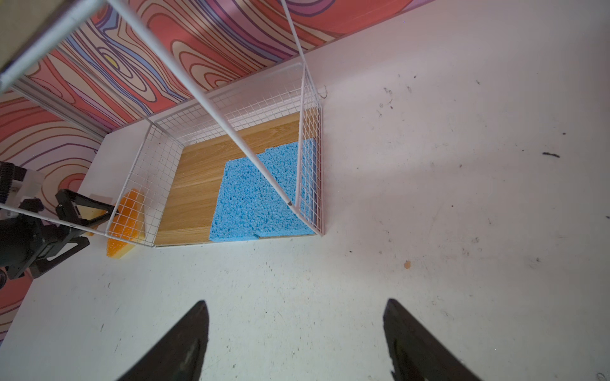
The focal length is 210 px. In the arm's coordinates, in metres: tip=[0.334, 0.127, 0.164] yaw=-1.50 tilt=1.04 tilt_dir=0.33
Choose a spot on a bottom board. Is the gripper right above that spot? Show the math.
Bottom board: at (187, 217)
Going straight down, the gripper lands at: (350, 315)
Error right in the picture ~ -0.243 m
Error up in the picture ~ 0.135 m
Picture right, in the arm's axes = (cos(yaw), sin(yaw)) = (cos(-1.50), sin(-1.50)) = (0.071, -0.997)
Picture up, in the arm's axes = (-sin(yaw), cos(yaw)) = (0.997, 0.071)
Move = error right * picture right + error up * picture up = -0.243 * (0.071, -0.997) + 0.135 * (0.997, 0.071) = (0.117, 0.252) m
Goal = tip + move = (0.334, 0.127) + (0.117, 0.252) = (0.451, 0.379) m
Length of the move = sqrt(0.117**2 + 0.252**2) = 0.278 m
Lined up (within 0.02 m)? 0.278 >= 0.02, so no
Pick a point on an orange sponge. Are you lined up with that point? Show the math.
Orange sponge: at (134, 232)
Going straight down, the gripper lands at: (350, 315)
Error right in the picture ~ -0.371 m
Error up in the picture ~ 0.130 m
Picture right, in the arm's axes = (cos(yaw), sin(yaw)) = (cos(-1.50), sin(-1.50)) = (0.071, -0.997)
Picture up, in the arm's axes = (-sin(yaw), cos(yaw)) = (0.997, 0.071)
Move = error right * picture right + error up * picture up = -0.371 * (0.071, -0.997) + 0.130 * (0.997, 0.071) = (0.103, 0.379) m
Goal = tip + move = (0.334, 0.127) + (0.103, 0.379) = (0.437, 0.506) m
Length of the move = sqrt(0.103**2 + 0.379**2) = 0.393 m
Lined up (within 0.02 m)? 0.393 >= 0.02, so no
